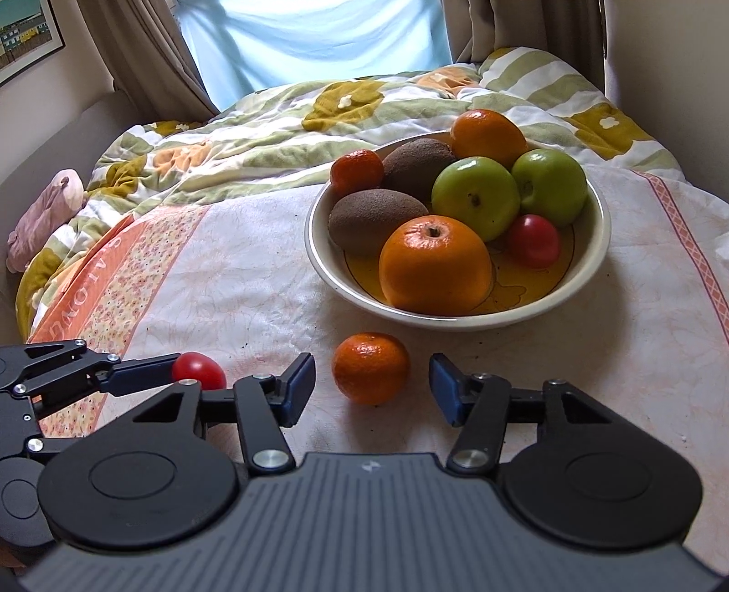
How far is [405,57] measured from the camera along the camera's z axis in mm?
1213

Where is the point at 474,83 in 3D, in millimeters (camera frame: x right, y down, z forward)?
(342, -630, 923)

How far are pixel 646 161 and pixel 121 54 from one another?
1.993m

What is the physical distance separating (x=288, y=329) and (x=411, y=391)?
90 mm

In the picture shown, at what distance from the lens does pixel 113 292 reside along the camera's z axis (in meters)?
0.298

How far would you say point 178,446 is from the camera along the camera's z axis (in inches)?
2.13

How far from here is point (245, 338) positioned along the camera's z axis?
0.215m

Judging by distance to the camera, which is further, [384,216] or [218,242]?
[218,242]

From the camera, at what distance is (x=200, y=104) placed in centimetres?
131.0

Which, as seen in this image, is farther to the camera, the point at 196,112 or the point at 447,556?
the point at 196,112

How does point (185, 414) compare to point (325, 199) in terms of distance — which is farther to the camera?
point (325, 199)

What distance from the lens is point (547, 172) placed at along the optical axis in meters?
0.182

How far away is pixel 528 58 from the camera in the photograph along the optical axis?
0.774 meters

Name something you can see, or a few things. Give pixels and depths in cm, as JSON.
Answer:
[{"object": "small mandarin", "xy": [369, 367], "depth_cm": 15.1}, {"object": "striped quilt", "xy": [274, 114], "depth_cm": 102.5}, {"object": "cream bowl", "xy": [458, 322], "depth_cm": 14.7}]

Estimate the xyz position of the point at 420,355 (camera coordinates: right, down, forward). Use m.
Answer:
(0.028, 0.041, 0.179)

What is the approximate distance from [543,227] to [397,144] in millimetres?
152

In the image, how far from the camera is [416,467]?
0.180 feet

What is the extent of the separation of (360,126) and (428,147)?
613mm
